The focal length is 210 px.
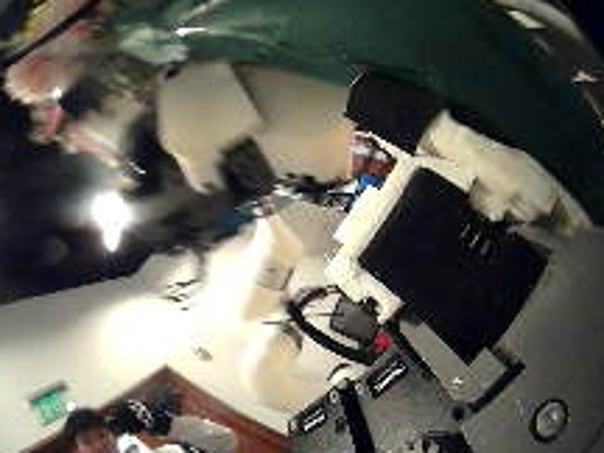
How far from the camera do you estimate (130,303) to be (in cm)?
176.9

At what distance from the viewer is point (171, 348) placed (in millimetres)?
1451

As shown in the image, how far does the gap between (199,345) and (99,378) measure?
944 millimetres

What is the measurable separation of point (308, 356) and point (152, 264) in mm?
2412

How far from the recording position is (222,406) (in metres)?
1.12

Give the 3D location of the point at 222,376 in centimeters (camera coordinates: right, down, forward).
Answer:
(-63.4, 121.9, 138.3)

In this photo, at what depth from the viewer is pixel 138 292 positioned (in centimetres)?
199.9

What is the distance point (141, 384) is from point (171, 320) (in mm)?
837

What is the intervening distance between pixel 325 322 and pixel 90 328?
8.021 ft

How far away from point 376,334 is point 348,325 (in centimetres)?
30.7

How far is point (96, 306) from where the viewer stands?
4.901 feet

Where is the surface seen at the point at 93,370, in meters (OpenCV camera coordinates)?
(-1.566, 1.040, 0.866)

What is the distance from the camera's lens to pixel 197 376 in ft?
4.22

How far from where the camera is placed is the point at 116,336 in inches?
50.36

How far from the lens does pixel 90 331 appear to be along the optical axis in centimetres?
117.9

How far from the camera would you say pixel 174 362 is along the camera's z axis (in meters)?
1.33

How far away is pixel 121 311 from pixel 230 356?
4.254ft

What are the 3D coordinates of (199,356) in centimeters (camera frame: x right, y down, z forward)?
(-87.2, 111.6, 147.8)
